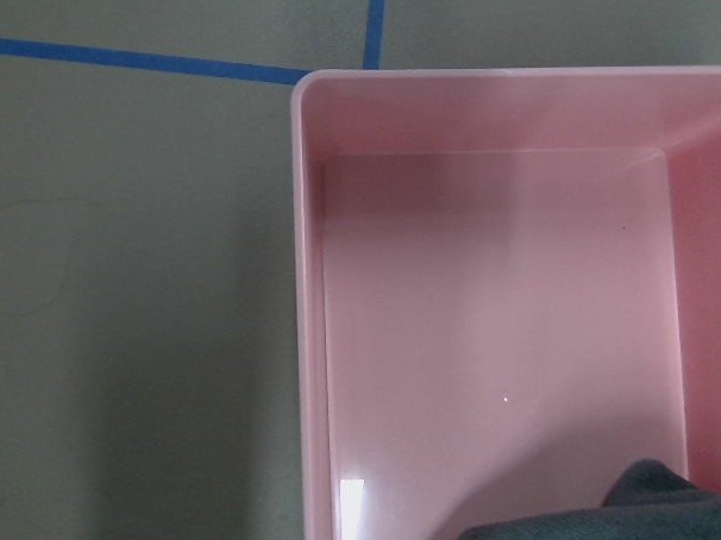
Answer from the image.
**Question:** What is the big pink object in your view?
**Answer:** It is an open, empty bin.

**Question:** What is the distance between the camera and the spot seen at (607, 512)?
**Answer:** 0.278 m

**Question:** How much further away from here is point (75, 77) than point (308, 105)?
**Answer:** 0.085 m

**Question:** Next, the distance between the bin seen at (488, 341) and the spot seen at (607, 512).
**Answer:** 0.108 m

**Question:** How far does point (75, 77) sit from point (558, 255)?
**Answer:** 0.316 m

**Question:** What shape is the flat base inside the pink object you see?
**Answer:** It looks roughly rectangular.

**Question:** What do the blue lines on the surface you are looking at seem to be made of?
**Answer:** Adhesive tape

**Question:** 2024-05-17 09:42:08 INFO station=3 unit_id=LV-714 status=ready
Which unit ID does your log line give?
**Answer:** The log line gives the unit ID LV-714.

